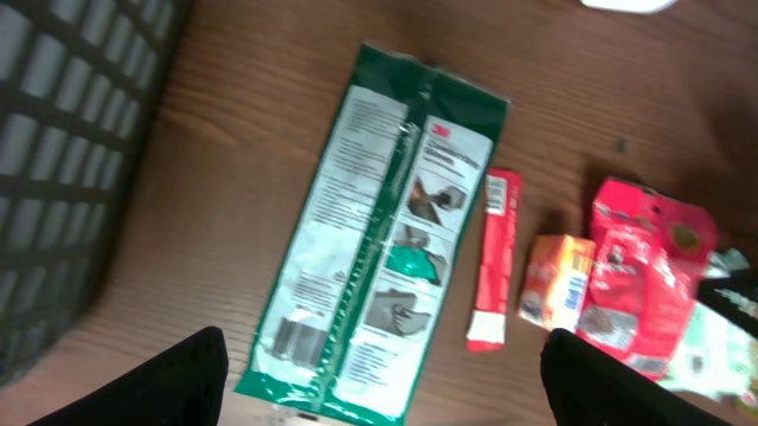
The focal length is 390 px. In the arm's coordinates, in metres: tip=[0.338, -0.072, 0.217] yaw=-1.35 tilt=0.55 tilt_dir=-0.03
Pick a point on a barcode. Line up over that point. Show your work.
Barcode: at (299, 341)
Spot straight below the gripper: (339, 274)
Error right in the picture: about -0.030 m
Error up in the picture: about -0.053 m
Picture right, in the arm's axes = (cos(yaw), sin(yaw)) = (cos(-1.35), sin(-1.35)) = (0.219, -0.976)
Picture up, in the arm's axes = (-sin(yaw), cos(yaw)) = (0.976, 0.219)
Move = error right * picture right + error up * picture up = -0.030 * (0.219, -0.976) + (-0.053) * (0.976, 0.219) = (-0.058, 0.018) m
Target = tip + move = (0.338, -0.072) + (-0.058, 0.018) = (0.280, -0.054) m
Distance to move = sqrt((-0.058)^2 + 0.018^2) = 0.061 m
Lined up to begin with (within 0.02 m)? 0.061 >= 0.02, so no
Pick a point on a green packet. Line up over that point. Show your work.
Green packet: at (353, 305)
Spot straight below the gripper: (339, 274)
Error right in the picture: about 0.012 m
Error up in the picture: about -0.025 m
Picture right, in the arm's axes = (cos(yaw), sin(yaw)) = (cos(-1.35), sin(-1.35)) = (0.219, -0.976)
Picture up, in the arm's axes = (-sin(yaw), cos(yaw)) = (0.976, 0.219)
Move = error right * picture right + error up * picture up = 0.012 * (0.219, -0.976) + (-0.025) * (0.976, 0.219) = (-0.022, -0.017) m
Target = tip + move = (0.338, -0.072) + (-0.022, -0.017) = (0.316, -0.089) m
Distance to move = sqrt((-0.022)^2 + (-0.017)^2) = 0.028 m
Lined up to begin with (within 0.02 m)? 0.028 >= 0.02, so no
